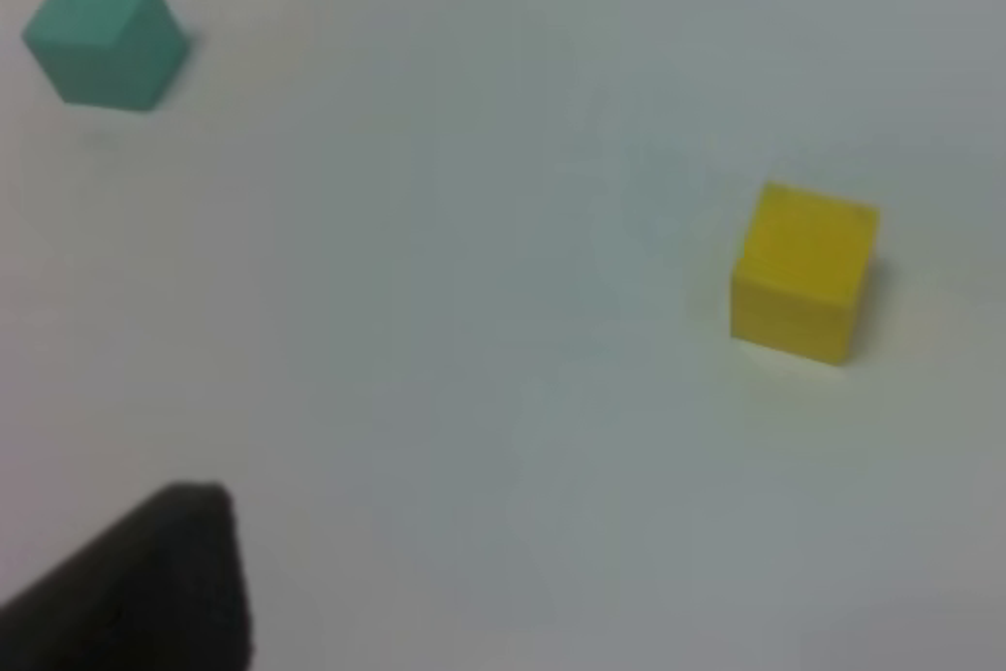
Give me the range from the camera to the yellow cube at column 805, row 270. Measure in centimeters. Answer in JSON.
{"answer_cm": 37.2}
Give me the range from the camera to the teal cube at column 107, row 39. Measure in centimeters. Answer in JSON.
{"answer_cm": 45.5}
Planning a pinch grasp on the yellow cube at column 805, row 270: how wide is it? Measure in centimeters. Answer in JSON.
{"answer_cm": 4.0}
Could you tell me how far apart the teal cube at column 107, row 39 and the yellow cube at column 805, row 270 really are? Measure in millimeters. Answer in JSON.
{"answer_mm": 281}
